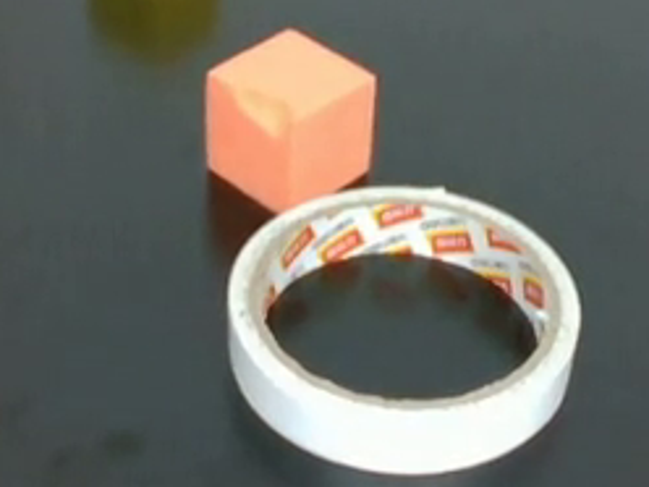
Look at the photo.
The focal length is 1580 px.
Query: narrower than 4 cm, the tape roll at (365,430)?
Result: No
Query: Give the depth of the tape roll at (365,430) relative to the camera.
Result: Approximately 38.5 cm.
